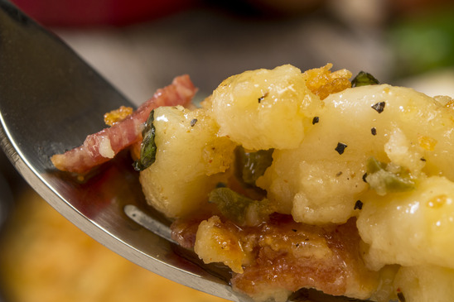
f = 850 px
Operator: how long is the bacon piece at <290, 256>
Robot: 0.9 inches
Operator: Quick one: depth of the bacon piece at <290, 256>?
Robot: 3.6 inches
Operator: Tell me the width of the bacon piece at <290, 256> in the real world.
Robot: 0.3 inches
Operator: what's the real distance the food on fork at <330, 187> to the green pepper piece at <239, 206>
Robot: 0.4 inches
